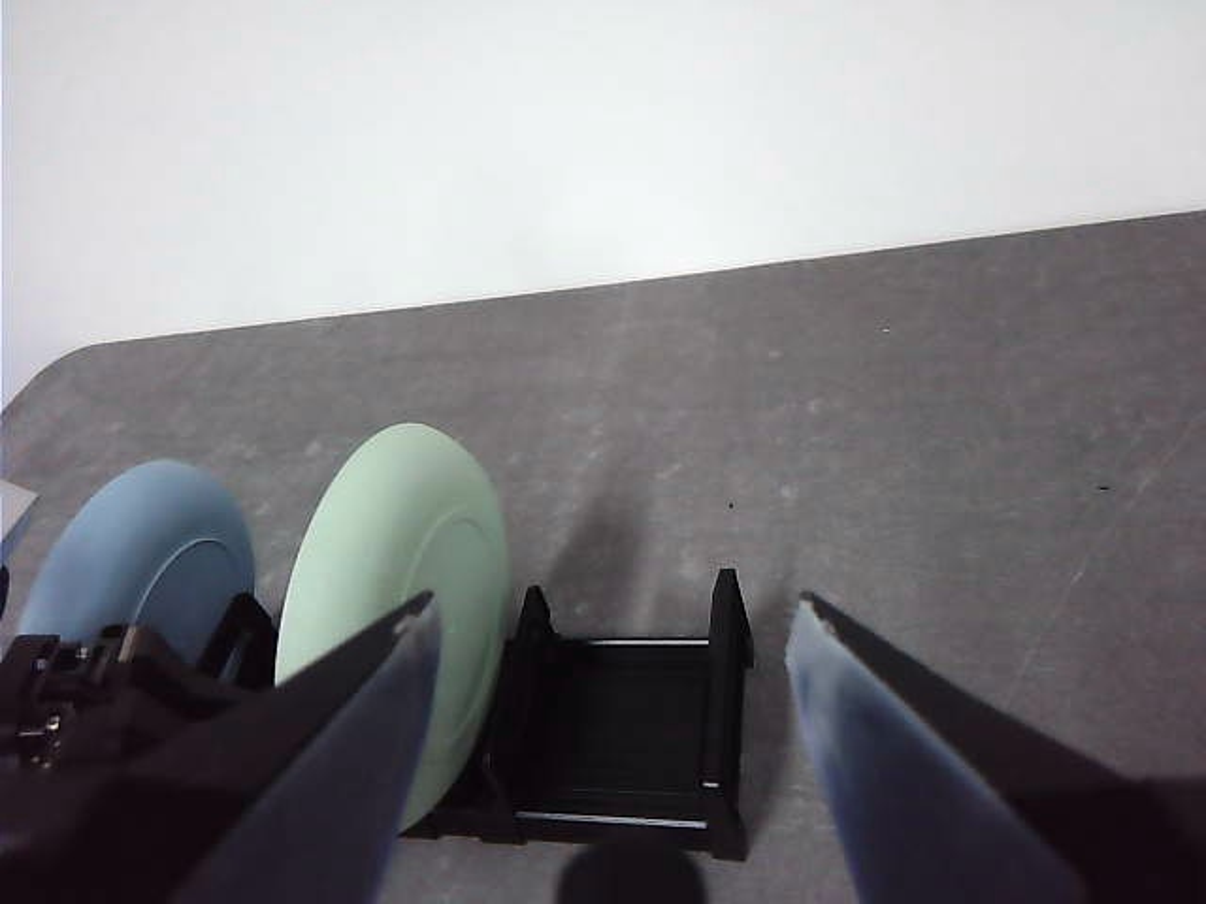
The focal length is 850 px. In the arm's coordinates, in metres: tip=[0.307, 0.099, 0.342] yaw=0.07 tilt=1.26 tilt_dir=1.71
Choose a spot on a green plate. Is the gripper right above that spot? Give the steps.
Green plate: at (407, 518)
Spot straight below the gripper: below the image
Offset right in the image ≈ -0.116 m
Offset up in the image ≈ 0.174 m
Image right, in the arm's axes = (cos(yaw), sin(yaw)) = (cos(0.07), sin(0.07)) = (0.998, 0.070)
Image up, in the arm's axes = (-sin(yaw), cos(yaw)) = (-0.070, 0.998)
Move = offset right · image right + offset up · image up = -0.116 · (0.998, 0.070) + 0.174 · (-0.070, 0.998) = (-0.128, 0.166) m
Goal = tip + move = (0.307, 0.099) + (-0.128, 0.166) = (0.179, 0.265) m
Length of the move = √((-0.128)² + 0.166²) = 0.210 m
Lined up (within 0.02 m)? 0.210 ≥ 0.02, so no
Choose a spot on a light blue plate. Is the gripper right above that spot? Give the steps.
Light blue plate: at (157, 550)
Spot straight below the gripper: below the image
Offset right in the image ≈ -0.270 m
Offset up in the image ≈ 0.215 m
Image right, in the arm's axes = (cos(yaw), sin(yaw)) = (cos(0.07), sin(0.07)) = (0.998, 0.070)
Image up, in the arm's axes = (-sin(yaw), cos(yaw)) = (-0.070, 0.998)
Move = offset right · image right + offset up · image up = -0.270 · (0.998, 0.070) + 0.215 · (-0.070, 0.998) = (-0.285, 0.196) m
Goal = tip + move = (0.307, 0.099) + (-0.285, 0.196) = (0.022, 0.295) m
Length of the move = √((-0.285)² + 0.196²) = 0.346 m
Lined up (within 0.02 m)? 0.346 ≥ 0.02, so no
